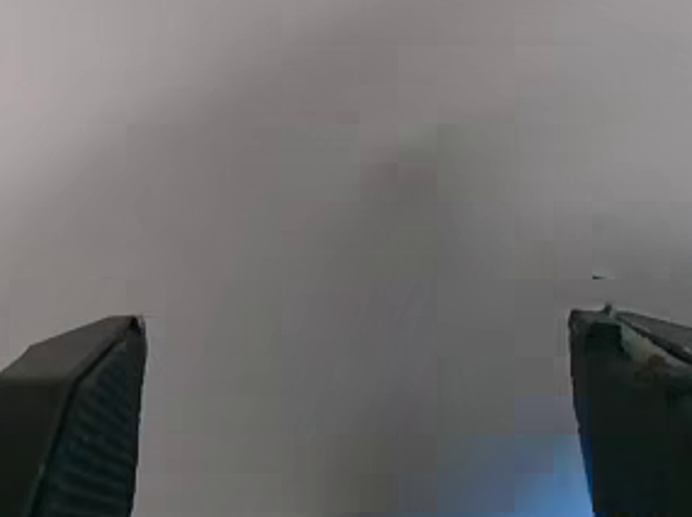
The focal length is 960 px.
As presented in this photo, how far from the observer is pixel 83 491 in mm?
72

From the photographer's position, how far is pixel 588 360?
0.10 m

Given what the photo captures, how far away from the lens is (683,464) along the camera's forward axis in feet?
0.25

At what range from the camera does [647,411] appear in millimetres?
82

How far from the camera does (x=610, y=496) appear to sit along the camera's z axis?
3.68 inches

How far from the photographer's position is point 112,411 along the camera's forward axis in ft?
0.27

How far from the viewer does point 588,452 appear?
0.10 m
